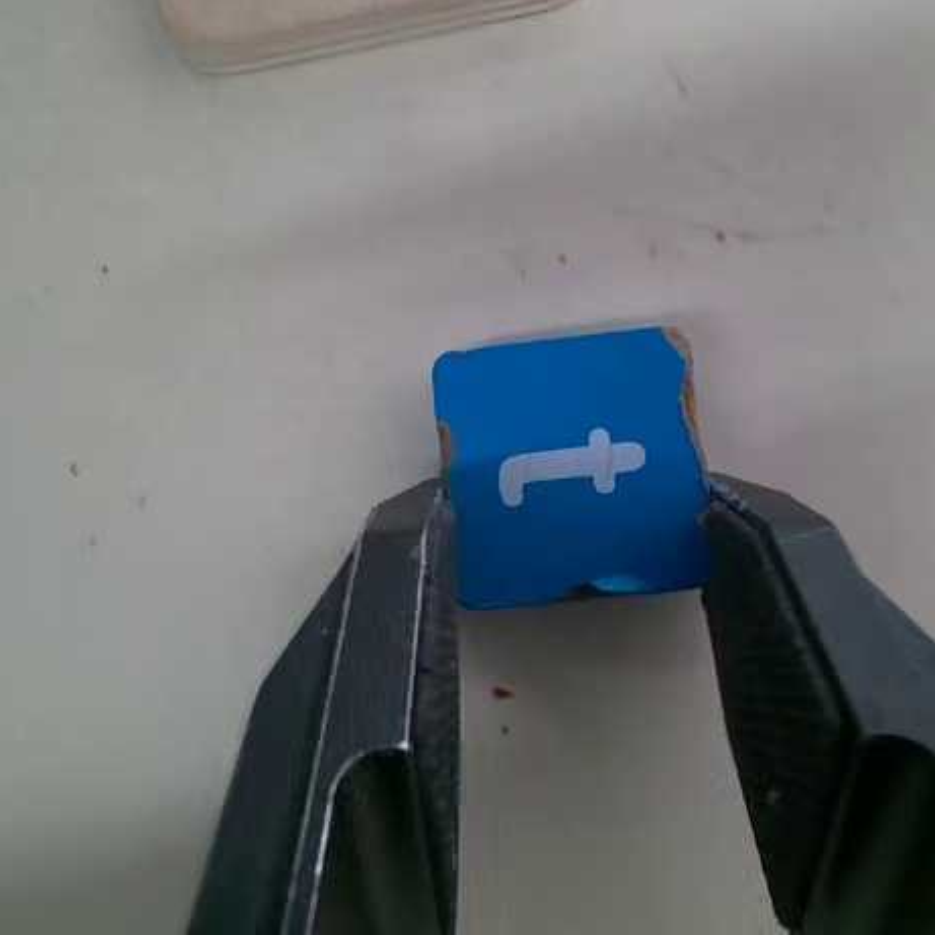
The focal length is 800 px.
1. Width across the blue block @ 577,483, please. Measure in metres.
I'd put it at 0.030 metres.
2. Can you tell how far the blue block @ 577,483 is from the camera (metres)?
Around 0.093 metres.
